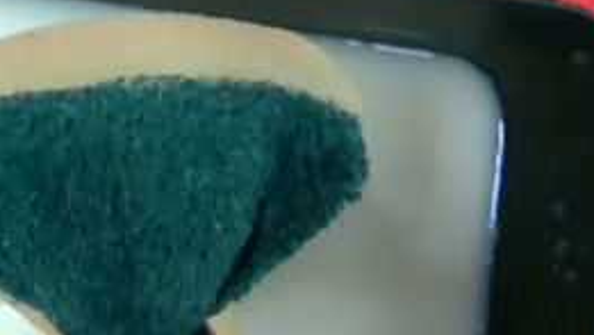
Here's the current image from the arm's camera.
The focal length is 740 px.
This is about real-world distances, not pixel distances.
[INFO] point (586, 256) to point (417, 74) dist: 0.054 meters
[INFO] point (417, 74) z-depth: 0.190 meters
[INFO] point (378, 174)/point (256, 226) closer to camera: point (256, 226)
